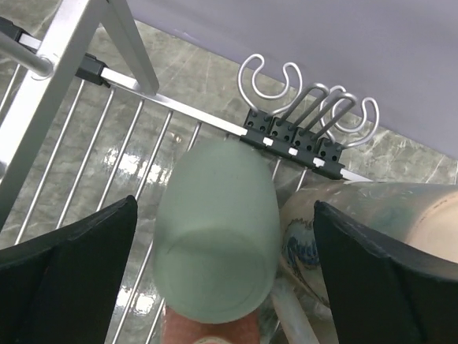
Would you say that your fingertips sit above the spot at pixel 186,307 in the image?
Yes.

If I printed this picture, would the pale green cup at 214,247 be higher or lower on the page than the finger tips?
Lower.

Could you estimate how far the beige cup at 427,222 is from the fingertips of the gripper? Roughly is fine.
0.08 metres.

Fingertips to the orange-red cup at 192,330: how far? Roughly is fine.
0.07 metres.

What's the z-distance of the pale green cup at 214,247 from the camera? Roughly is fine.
0.13 metres.

